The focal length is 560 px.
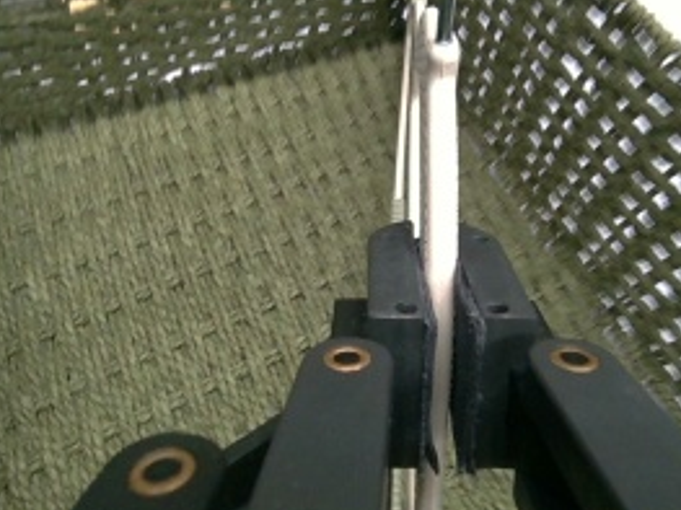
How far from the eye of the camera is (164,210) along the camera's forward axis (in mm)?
261

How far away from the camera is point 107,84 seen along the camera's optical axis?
280 millimetres

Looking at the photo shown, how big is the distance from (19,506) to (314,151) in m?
0.19

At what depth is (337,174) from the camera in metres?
0.28

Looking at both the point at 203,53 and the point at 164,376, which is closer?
the point at 164,376

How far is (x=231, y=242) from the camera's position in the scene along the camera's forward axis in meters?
0.26

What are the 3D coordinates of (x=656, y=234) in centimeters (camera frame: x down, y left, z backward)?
(-0.8, -11.9, -20.5)

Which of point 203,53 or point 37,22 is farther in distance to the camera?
point 203,53

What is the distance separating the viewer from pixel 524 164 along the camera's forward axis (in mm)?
267

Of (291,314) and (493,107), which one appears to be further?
(493,107)

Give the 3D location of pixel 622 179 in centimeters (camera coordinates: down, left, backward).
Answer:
(-2.9, -10.9, -21.0)

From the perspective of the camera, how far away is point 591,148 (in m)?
0.22

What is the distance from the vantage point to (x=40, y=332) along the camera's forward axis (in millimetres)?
231

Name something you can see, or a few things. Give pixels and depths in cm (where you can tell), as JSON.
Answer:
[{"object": "thin hanger", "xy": [441, 148]}, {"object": "basket floor", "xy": [146, 265], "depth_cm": 24.8}]

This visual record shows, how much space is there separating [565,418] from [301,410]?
1.12 inches

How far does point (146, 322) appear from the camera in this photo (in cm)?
23.5

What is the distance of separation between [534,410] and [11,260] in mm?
241

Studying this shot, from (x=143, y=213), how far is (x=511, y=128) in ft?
0.58
